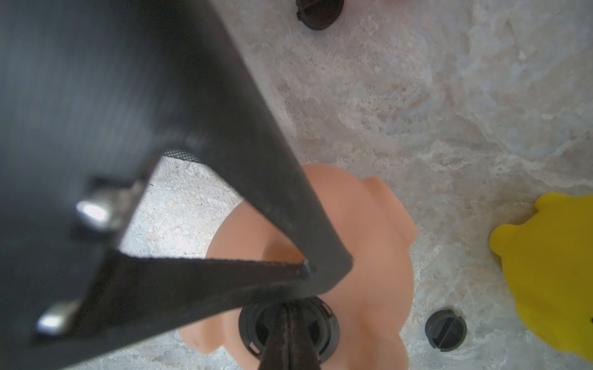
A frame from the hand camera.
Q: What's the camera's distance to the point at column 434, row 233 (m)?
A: 0.192m.
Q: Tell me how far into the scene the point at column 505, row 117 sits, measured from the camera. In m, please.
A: 0.183m.
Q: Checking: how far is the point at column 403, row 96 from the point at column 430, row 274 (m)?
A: 0.154m.
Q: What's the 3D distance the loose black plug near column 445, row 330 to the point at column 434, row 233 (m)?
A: 0.087m.
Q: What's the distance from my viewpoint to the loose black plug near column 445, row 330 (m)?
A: 0.196m.
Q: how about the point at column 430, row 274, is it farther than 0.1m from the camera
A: Yep.
